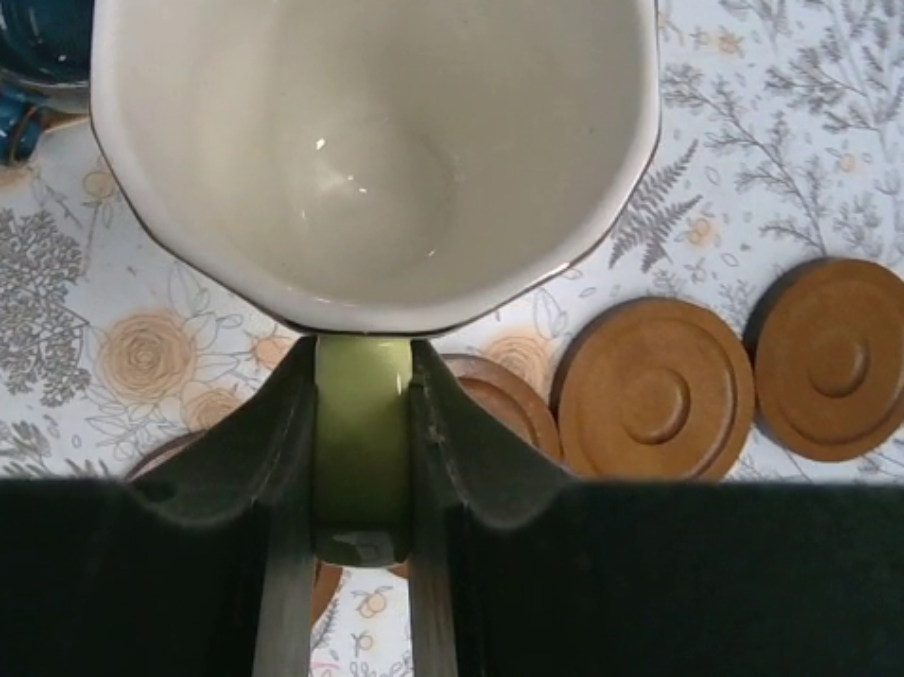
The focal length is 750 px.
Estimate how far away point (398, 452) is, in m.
0.110
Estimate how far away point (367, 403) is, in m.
0.111
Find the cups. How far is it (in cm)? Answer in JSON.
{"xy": [371, 80], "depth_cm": 15.2}
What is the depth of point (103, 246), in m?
0.317
